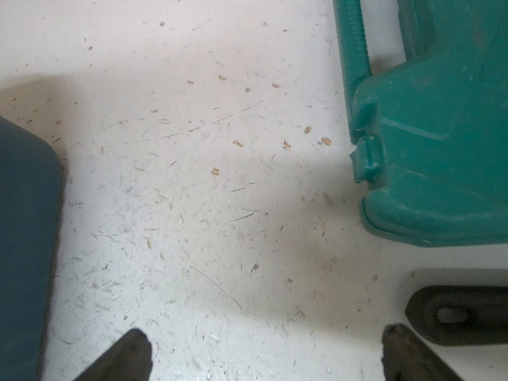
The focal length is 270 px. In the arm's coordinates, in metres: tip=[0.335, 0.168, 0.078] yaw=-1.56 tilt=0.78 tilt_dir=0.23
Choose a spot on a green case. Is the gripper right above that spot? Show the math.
Green case: at (498, 141)
Where the gripper would land: (293, 320)
Error right in the image ≈ 0.090 m
Error up in the image ≈ 0.073 m
Image right, in the arm's axes = (cos(yaw), sin(yaw)) = (cos(-1.56), sin(-1.56)) = (0.011, -1.000)
Image up, in the arm's axes = (-sin(yaw), cos(yaw)) = (1.000, 0.011)
Move = error right × image right + error up × image up = 0.090 × (0.011, -1.000) + 0.073 × (1.000, 0.011) = (0.074, -0.089) m
New position = tip + move = (0.335, 0.168) + (0.074, -0.089) = (0.409, 0.079) m
Distance to move = √(0.074² + (-0.089)²) = 0.116 m
Lined up (within 0.02 m)? 0.116 ≥ 0.02, so no
